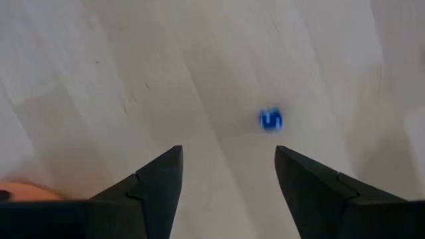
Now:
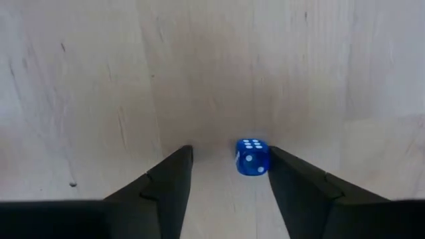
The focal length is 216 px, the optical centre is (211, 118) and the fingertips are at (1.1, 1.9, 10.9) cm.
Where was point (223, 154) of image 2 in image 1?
[253, 123]
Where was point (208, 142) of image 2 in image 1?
[241, 116]
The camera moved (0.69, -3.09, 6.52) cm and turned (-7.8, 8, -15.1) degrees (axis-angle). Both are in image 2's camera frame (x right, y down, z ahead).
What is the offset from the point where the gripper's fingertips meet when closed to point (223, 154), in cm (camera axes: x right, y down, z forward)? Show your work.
In image 1: (253, 123)
Lens distortion: small
Corrected for the turn = (253, 123) rotated by (7.8, -8, 15.1) degrees = (224, 101)
Shift in y = 101 − 154 = -53 px
Pixels from centre = 101 − 118 = -17 px
Depth = (focal length × move down − pixels from centre × move ahead) / shift = (216 × (-3.09) − (-17) × 6.52) / (-53) = (-667.44 − (-110.84)) / (-53) = -556.6 / (-53) = 10.5 cm
Right of the camera = (x − centre x) × depth / focal length = (223 − 211) × 10.5 / 216 = 0.6 cm
Down from the camera = (y − centre y) × depth / focal length = (154 − 118) × 10.5 / 216 = 1.8 cm
From the fingertips = (right, down, depth) − fingertips = (0.6, 1.8, 10.5) − (1.1, 1.9, 10.9) = (-0.5, -0.1, -0.4) cm
Would the fingertips close on that exact spot? yes
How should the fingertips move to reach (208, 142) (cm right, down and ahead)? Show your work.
In image 1: (241, 116)
Lens distortion: small
Corrected for the turn = (241, 116) rotated by (7.8, -8, 15.1) degrees = (214, 91)
Shift in y = 91 − 142 = -51 px
Pixels from centre = 91 − 118 = -27 px
Depth = (focal length × move down − pixels from centre × move ahead) / shift = (216 × (-3.09) − (-27) × 6.52) / (-51) = (-667.44 − (-176.04)) / (-51) = -491.4 / (-51) = 9.6 cm
Right of the camera = (x − centre x) × depth / focal length = (208 − 211) × 9.6 / 216 = -0.1 cm
Down from the camera = (y − centre y) × depth / focal length = (142 − 118) × 9.6 / 216 = 1.1 cm
From the fingertips = (right, down, depth) − fingertips = (-0.1, 1.1, 9.6) − (1.1, 1.9, 10.9) = (-1.2, -0.8, -1.3) cm
Would the fingertips close on that exact spot? maybe
